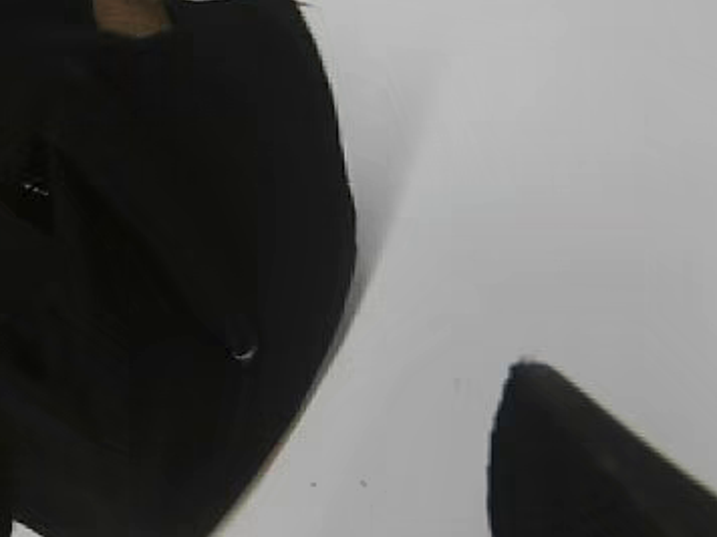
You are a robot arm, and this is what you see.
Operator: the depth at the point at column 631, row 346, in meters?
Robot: 0.422 meters
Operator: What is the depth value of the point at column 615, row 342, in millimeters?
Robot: 423 millimeters
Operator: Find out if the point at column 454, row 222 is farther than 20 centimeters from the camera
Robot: yes
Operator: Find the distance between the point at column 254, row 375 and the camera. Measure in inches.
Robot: 14.1 inches
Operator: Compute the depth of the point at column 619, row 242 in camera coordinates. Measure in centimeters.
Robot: 44.4 centimeters
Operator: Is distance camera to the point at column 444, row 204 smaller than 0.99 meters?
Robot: yes
